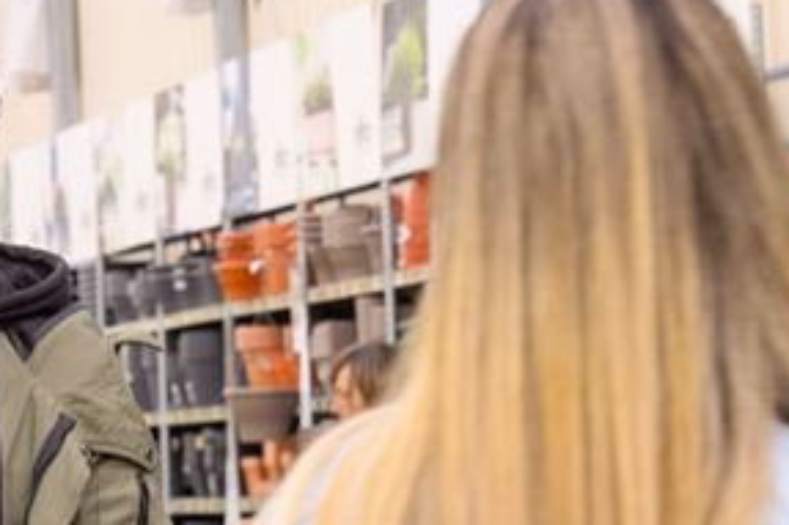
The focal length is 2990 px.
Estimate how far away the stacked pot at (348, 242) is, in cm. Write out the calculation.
Opposite edges: (341, 201), (341, 280)
Physical size ~ 26.3 cm
Apparent size = 280 - 201 = 79 px
Depth = focal length * physical size / apparent size = 2990 * 26.3 / 79 = 995.4 cm
